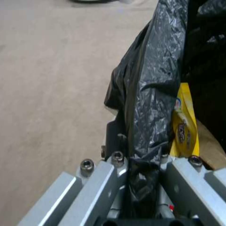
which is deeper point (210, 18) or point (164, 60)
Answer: Point (210, 18) is deeper.
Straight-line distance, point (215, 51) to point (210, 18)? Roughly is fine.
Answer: Approximately 5 cm.
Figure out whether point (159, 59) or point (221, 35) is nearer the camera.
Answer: Going with point (159, 59).
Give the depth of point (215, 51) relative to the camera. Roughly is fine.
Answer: I'd say 20 cm.
